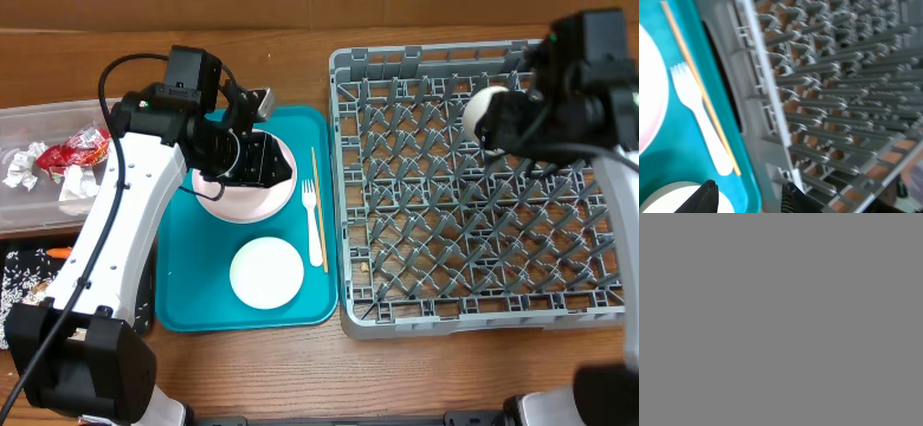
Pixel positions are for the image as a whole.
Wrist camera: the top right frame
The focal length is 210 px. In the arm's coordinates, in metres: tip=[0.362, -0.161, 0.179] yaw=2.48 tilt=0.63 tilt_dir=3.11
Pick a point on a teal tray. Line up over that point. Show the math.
Teal tray: pixel (666, 158)
Going straight down, the gripper lands at: (671, 130)
Gap right in the picture ~ -0.006 m
Gap up in the picture ~ -0.035 m
Picture right, in the arm's axes = (cos(yaw), sin(yaw)) = (cos(2.48), sin(2.48)) = (-0.789, 0.614)
Picture up, in the arm's axes = (-sin(yaw), cos(yaw)) = (-0.614, -0.789)
Move = gap right * picture right + gap up * picture up = -0.006 * (-0.789, 0.614) + (-0.035) * (-0.614, -0.789) = (0.026, 0.024) m
New position = tip + move = (0.362, -0.161) + (0.026, 0.024) = (0.388, -0.137) m
Length of the move = sqrt(0.026**2 + 0.024**2) = 0.035 m
Lined up to begin with (within 0.02 m)? 0.035 >= 0.02, so no
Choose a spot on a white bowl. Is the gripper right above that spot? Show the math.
White bowl: pixel (666, 209)
Going straight down, the gripper lands at: (671, 130)
Gap right in the picture ~ -0.014 m
Gap up in the picture ~ -0.076 m
Picture right, in the arm's axes = (cos(yaw), sin(yaw)) = (cos(2.48), sin(2.48)) = (-0.789, 0.614)
Picture up, in the arm's axes = (-sin(yaw), cos(yaw)) = (-0.614, -0.789)
Move = gap right * picture right + gap up * picture up = -0.014 * (-0.789, 0.614) + (-0.076) * (-0.614, -0.789) = (0.058, 0.051) m
New position = tip + move = (0.362, -0.161) + (0.058, 0.051) = (0.420, -0.110) m
Length of the move = sqrt(0.058**2 + 0.051**2) = 0.077 m
Lined up (within 0.02 m)? 0.077 >= 0.02, so no
